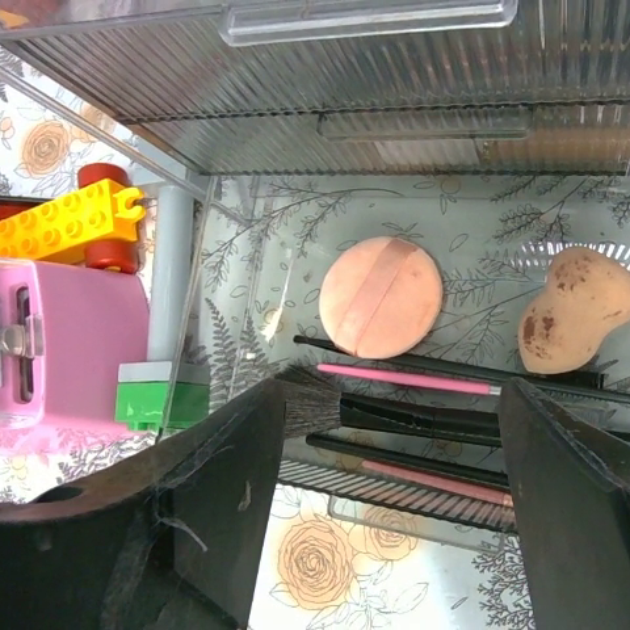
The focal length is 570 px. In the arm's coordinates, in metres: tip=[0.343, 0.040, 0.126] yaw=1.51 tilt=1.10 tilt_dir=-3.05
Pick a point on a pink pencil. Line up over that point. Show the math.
Pink pencil: pixel (444, 383)
Going straight down, the gripper lands at: (463, 409)
Gap right in the image ≈ -0.009 m
Gap up in the image ≈ 0.011 m
Image right, in the arm's axes = (cos(yaw), sin(yaw)) = (cos(1.51), sin(1.51)) = (0.061, 0.998)
Image up, in the arm's axes = (-sin(yaw), cos(yaw)) = (-0.998, 0.061)
Move = gap right × image right + gap up × image up = -0.009 × (0.061, 0.998) + 0.011 × (-0.998, 0.061) = (-0.012, -0.008) m
Goal = tip + move = (0.343, 0.040) + (-0.012, -0.008) = (0.331, 0.032) m
Distance to move = √((-0.012)² + (-0.008)²) = 0.014 m
Lined up to begin with (within 0.02 m)? 0.014 < 0.02, so yes
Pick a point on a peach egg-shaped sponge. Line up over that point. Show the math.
Peach egg-shaped sponge: pixel (382, 282)
Going straight down, the gripper lands at: (463, 409)
Gap right in the image ≈ -0.034 m
Gap up in the image ≈ 0.058 m
Image right, in the arm's axes = (cos(yaw), sin(yaw)) = (cos(1.51), sin(1.51)) = (0.061, 0.998)
Image up, in the arm's axes = (-sin(yaw), cos(yaw)) = (-0.998, 0.061)
Move = gap right × image right + gap up × image up = -0.034 × (0.061, 0.998) + 0.058 × (-0.998, 0.061) = (-0.060, -0.030) m
Goal = tip + move = (0.343, 0.040) + (-0.060, -0.030) = (0.283, 0.010) m
Distance to move = √((-0.060)² + (-0.030)²) = 0.067 m
Lined up to begin with (within 0.02 m)? 0.067 ≥ 0.02, so no
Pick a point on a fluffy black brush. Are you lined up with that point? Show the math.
Fluffy black brush: pixel (313, 397)
Going straight down, the gripper lands at: (463, 409)
Gap right in the image ≈ -0.069 m
Gap up in the image ≈ 0.007 m
Image right, in the arm's axes = (cos(yaw), sin(yaw)) = (cos(1.51), sin(1.51)) = (0.061, 0.998)
Image up, in the arm's axes = (-sin(yaw), cos(yaw)) = (-0.998, 0.061)
Move = gap right × image right + gap up × image up = -0.069 × (0.061, 0.998) + 0.007 × (-0.998, 0.061) = (-0.011, -0.068) m
Goal = tip + move = (0.343, 0.040) + (-0.011, -0.068) = (0.332, -0.028) m
Distance to move = √((-0.011)² + (-0.068)²) = 0.069 m
Lined up (within 0.02 m)? 0.069 ≥ 0.02, so no
